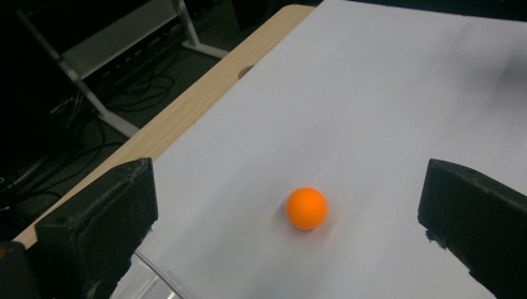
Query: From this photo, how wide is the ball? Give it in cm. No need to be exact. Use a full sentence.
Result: The ball is roughly 4 cm across.
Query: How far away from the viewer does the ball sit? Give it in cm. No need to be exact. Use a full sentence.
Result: The distance between the lens and the ball is 25 cm.
